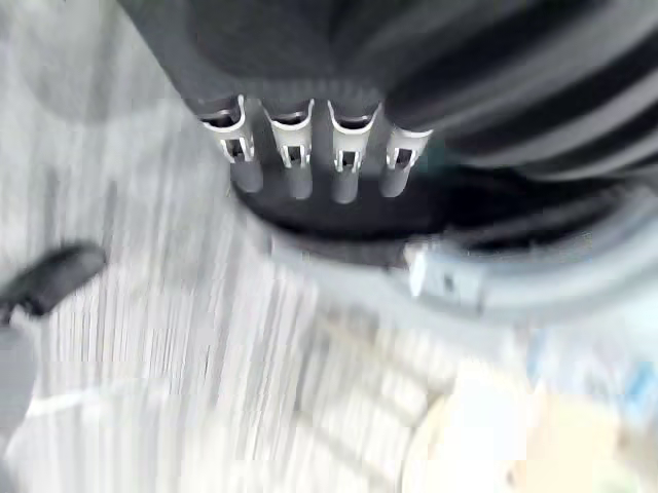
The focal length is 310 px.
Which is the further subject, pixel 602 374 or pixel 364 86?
pixel 602 374

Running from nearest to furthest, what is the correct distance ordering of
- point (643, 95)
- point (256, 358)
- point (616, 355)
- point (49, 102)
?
1. point (643, 95)
2. point (616, 355)
3. point (49, 102)
4. point (256, 358)

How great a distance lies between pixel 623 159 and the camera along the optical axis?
11.1 centimetres

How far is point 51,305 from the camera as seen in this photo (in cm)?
44.2

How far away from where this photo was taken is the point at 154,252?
555 millimetres

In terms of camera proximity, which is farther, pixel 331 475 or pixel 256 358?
pixel 331 475

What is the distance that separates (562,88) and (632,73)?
0.051 ft

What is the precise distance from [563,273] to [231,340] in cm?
66.1

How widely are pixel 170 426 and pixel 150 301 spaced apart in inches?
12.26

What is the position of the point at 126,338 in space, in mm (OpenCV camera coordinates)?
(-381, 149, 563)

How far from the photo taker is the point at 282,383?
90.4cm

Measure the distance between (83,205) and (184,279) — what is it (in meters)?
0.204

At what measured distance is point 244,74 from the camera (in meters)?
0.061

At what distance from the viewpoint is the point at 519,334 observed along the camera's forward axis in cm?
36.8

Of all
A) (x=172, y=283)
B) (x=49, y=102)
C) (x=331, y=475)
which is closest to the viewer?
(x=49, y=102)

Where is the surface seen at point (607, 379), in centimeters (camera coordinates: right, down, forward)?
(27.9, 12.7, 31.7)

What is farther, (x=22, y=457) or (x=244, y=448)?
(x=244, y=448)

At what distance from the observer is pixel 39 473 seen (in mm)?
521

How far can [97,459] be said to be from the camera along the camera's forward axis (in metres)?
0.587

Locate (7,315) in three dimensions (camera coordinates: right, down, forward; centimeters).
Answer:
(-44.4, 8.0, 41.2)

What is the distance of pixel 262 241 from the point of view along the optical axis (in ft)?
2.324

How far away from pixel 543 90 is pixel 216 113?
92 millimetres

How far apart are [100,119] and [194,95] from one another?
0.520 meters
